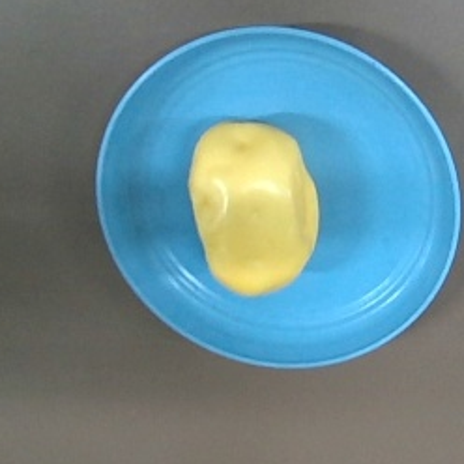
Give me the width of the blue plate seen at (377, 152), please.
I'd say 19.9 cm.

